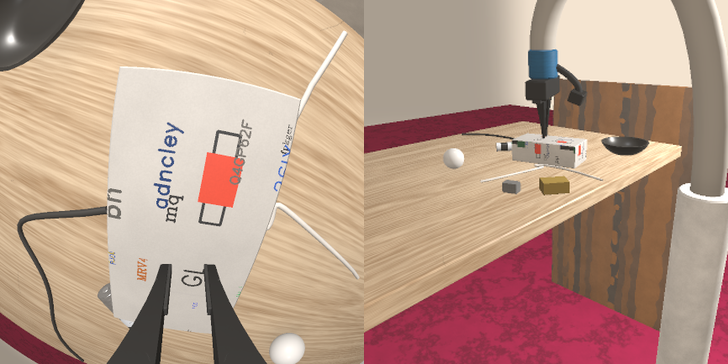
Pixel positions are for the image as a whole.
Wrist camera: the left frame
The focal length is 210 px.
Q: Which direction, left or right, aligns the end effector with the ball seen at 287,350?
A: right
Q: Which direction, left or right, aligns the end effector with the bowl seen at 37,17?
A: left
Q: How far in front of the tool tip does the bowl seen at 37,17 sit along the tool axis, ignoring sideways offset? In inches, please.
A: about 2.2 inches
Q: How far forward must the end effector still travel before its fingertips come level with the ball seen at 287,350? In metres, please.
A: about 0.015 metres
